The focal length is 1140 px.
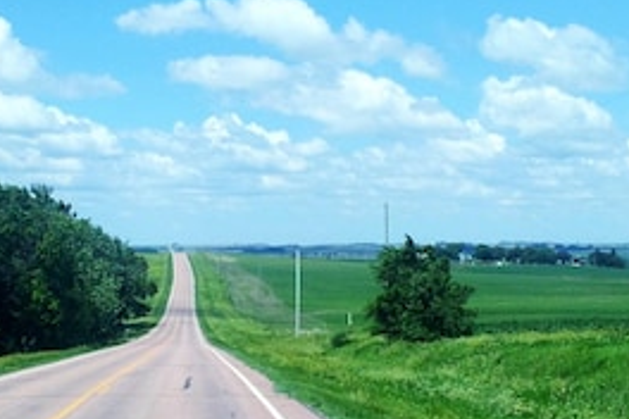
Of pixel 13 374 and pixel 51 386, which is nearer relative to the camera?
pixel 51 386

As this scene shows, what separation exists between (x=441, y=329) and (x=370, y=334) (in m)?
6.66

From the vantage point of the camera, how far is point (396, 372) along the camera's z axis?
4663 cm

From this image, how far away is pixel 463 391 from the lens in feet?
112

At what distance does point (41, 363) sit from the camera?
5631 cm

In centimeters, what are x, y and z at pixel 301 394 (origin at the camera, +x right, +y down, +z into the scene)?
(-35, 465, 2960)

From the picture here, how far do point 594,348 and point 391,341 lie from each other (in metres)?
27.6

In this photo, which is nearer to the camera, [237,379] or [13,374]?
[237,379]

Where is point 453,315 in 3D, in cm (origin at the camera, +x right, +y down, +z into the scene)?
(788, 595, 6614)

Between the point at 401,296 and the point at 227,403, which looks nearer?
the point at 227,403

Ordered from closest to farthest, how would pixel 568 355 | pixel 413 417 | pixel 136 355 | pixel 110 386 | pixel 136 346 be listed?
1. pixel 413 417
2. pixel 110 386
3. pixel 568 355
4. pixel 136 355
5. pixel 136 346

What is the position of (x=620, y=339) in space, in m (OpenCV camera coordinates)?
(10.56, 4.43, 40.56)

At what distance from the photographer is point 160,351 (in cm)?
6473

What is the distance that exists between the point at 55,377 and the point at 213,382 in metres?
7.29

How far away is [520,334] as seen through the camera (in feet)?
175

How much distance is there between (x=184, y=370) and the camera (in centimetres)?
4215

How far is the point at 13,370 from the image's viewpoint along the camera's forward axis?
48.4m

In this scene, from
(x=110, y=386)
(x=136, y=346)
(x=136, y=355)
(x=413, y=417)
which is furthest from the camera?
(x=136, y=346)

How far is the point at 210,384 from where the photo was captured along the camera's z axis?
33.3 metres

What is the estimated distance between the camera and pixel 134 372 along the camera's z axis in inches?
1611

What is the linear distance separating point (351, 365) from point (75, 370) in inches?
606

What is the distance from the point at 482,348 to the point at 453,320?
57.8 ft

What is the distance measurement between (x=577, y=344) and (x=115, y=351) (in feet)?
117
